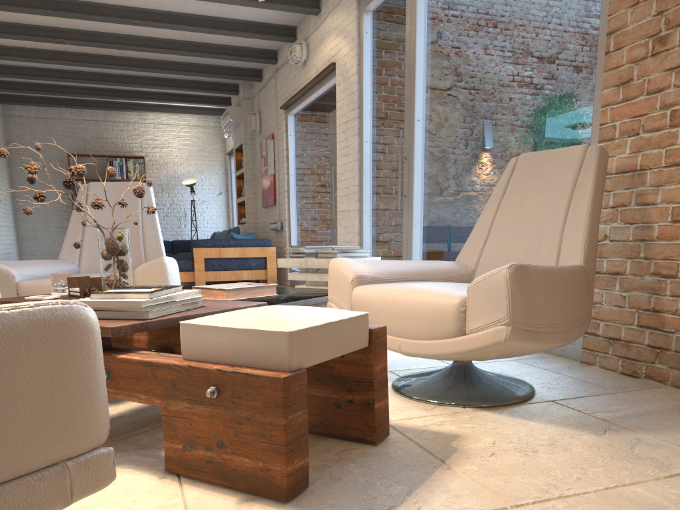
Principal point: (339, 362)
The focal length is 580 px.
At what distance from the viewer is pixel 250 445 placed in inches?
54.6

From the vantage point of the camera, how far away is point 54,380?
0.88m

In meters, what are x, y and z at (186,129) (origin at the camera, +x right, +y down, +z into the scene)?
(-2.99, -4.57, 11.32)

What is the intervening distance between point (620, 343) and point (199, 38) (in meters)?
6.60

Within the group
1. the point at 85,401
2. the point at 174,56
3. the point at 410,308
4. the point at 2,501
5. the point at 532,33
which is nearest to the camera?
the point at 2,501

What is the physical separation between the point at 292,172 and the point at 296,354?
6.76 metres

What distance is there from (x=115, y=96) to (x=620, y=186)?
9.13 metres

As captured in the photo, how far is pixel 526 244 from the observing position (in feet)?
8.13

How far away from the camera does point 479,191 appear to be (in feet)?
12.2

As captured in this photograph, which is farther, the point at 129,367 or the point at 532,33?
the point at 532,33

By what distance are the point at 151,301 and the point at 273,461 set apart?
0.68 m

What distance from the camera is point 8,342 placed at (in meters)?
0.81

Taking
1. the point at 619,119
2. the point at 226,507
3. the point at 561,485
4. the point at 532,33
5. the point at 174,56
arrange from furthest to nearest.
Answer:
the point at 174,56 → the point at 532,33 → the point at 619,119 → the point at 561,485 → the point at 226,507

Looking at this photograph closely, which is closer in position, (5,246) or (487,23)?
(487,23)

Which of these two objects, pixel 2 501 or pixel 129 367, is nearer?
pixel 2 501

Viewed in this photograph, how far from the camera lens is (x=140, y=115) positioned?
36.1ft

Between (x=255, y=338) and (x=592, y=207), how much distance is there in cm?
159

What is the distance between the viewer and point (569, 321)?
1948 millimetres

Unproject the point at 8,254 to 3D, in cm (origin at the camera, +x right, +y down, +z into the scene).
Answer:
(-558, -182, 975)

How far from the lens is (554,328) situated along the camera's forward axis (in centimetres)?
188

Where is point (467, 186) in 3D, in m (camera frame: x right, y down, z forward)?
(0.85, -1.17, 3.85)

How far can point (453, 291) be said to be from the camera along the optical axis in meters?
2.01

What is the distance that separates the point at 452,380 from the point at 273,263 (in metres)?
5.70
